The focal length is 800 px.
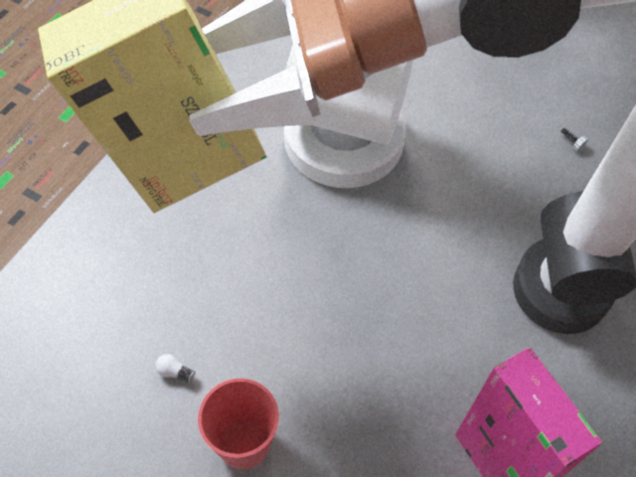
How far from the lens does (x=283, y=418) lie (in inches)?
30.93

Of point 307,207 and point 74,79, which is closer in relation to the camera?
point 74,79

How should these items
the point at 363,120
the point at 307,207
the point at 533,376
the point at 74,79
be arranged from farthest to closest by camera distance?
1. the point at 307,207
2. the point at 363,120
3. the point at 533,376
4. the point at 74,79

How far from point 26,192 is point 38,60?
37.9 cm

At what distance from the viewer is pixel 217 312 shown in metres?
0.841

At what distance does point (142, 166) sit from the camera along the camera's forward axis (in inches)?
23.06

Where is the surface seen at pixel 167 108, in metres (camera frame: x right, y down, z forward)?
(-0.105, -0.090, 0.557)

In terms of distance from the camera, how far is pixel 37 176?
5.718ft

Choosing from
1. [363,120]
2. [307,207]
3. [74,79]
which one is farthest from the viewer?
[307,207]

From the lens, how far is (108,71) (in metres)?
0.520

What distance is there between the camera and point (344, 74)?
529 millimetres

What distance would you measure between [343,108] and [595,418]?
0.401 m

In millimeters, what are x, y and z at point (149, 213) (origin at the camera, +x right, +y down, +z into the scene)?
(-190, -29, 901)

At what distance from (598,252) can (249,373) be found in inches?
14.01

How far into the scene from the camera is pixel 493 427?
0.680 m

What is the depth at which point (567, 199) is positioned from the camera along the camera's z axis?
77.1cm

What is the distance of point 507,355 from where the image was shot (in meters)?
0.824

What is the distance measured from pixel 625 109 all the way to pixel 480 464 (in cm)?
49.7

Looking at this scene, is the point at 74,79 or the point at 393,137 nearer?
the point at 74,79

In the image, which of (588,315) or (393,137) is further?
(393,137)

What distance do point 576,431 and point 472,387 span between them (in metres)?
0.211

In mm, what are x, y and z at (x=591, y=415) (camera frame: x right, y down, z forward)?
(271, 176, 793)
